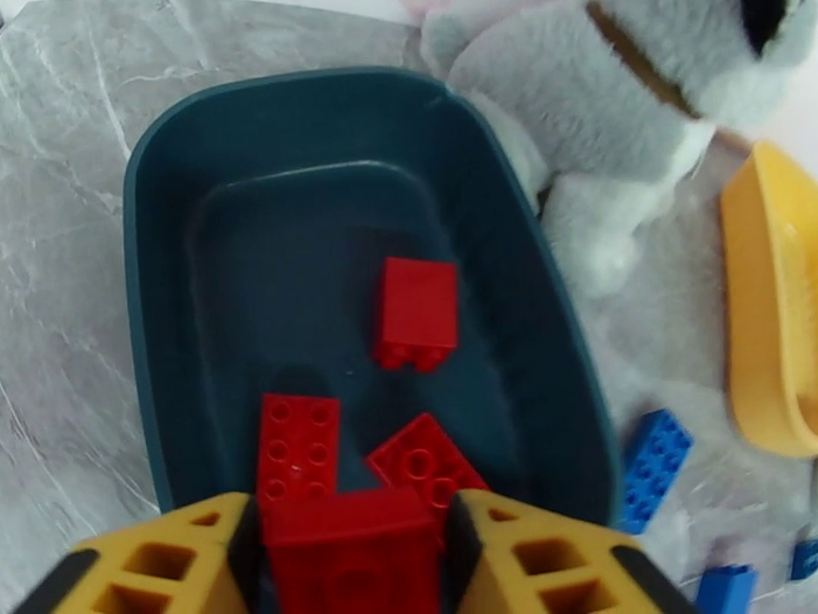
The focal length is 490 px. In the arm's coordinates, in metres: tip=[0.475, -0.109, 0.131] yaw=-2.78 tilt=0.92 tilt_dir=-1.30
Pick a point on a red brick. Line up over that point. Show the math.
Red brick: at (347, 548)
Spot straight below the gripper: (368, 511)
Gap right in the picture: about -0.006 m
Gap up in the picture: about -0.006 m
Picture right, in the arm's axes = (cos(yaw), sin(yaw)) = (cos(-2.78), sin(-2.78)) = (-0.935, -0.354)
Picture up, in the arm's axes = (-sin(yaw), cos(yaw)) = (0.354, -0.935)
Move = gap right * picture right + gap up * picture up = -0.006 * (-0.935, -0.354) + (-0.006) * (0.354, -0.935) = (0.003, 0.008) m
Target = tip + move = (0.475, -0.109) + (0.003, 0.008) = (0.478, -0.101) m
Distance to move = sqrt(0.003^2 + 0.008^2) = 0.009 m
Already lined up (within 0.02 m)? 0.009 < 0.02, so yes
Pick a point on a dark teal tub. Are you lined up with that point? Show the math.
Dark teal tub: at (155, 290)
Spot straight below the gripper: (368, 511)
Gap right in the picture: about -0.071 m
Gap up in the picture: about 0.075 m
Picture right, in the arm's axes = (cos(yaw), sin(yaw)) = (cos(-2.78), sin(-2.78)) = (-0.935, -0.354)
Picture up, in the arm's axes = (-sin(yaw), cos(yaw)) = (0.354, -0.935)
Move = gap right * picture right + gap up * picture up = -0.071 * (-0.935, -0.354) + 0.075 * (0.354, -0.935) = (0.093, -0.045) m
Target = tip + move = (0.475, -0.109) + (0.093, -0.045) = (0.568, -0.154) m
Distance to move = sqrt(0.093^2 + (-0.045)^2) = 0.103 m
Lined up (within 0.02 m)? 0.103 >= 0.02, so no
